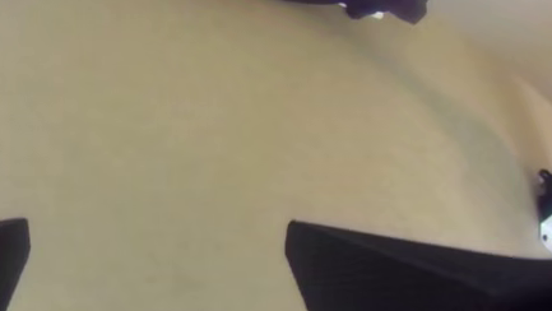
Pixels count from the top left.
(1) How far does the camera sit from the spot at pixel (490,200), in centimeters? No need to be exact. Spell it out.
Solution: forty-four centimetres
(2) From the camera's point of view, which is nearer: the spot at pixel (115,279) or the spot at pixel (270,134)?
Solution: the spot at pixel (115,279)
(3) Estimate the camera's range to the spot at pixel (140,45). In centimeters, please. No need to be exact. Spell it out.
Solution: thirty-eight centimetres
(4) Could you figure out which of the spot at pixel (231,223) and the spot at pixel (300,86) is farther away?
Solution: the spot at pixel (300,86)
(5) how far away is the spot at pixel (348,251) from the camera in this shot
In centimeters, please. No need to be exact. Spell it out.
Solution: nine centimetres
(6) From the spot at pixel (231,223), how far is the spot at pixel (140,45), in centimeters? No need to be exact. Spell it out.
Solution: nineteen centimetres
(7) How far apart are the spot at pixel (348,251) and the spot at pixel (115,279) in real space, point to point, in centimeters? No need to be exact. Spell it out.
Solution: twenty-one centimetres
